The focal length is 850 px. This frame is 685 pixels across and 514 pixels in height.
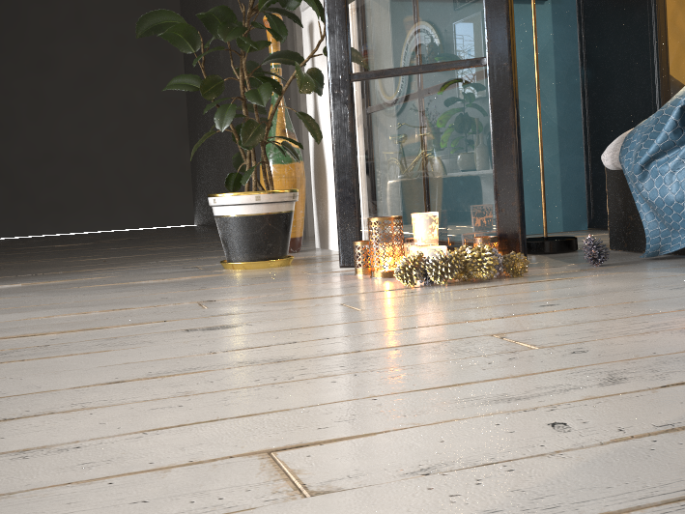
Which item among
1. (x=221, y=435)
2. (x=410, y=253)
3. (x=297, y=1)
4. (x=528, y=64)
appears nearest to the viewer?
(x=221, y=435)

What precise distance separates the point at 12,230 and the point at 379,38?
7.27 m

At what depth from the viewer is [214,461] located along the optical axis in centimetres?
91

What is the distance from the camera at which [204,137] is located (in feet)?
11.1

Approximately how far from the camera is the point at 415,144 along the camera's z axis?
2.81 metres

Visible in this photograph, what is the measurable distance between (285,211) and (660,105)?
1.77 metres

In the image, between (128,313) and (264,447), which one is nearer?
(264,447)

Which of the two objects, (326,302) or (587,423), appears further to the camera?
(326,302)

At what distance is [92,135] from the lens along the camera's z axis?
30.5 feet

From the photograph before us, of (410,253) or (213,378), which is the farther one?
(410,253)

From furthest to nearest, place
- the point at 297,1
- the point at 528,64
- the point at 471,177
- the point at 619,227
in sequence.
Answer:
the point at 528,64
the point at 297,1
the point at 619,227
the point at 471,177

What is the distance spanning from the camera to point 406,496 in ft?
2.51

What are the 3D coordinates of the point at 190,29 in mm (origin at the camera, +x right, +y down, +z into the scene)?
(-575, -863, 3222)

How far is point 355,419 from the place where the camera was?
1.03 meters

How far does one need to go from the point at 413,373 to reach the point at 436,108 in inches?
64.9

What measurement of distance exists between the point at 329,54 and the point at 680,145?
118 cm

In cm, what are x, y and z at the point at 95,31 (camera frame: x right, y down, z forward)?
(-269, -245, 926)

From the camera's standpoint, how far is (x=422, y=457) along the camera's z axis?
875mm

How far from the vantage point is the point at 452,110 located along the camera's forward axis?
2.74m

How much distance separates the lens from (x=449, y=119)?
2.75m

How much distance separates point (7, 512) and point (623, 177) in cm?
256

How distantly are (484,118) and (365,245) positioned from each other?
59 centimetres

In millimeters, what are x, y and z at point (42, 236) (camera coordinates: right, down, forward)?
(-3125, -220, 8977)
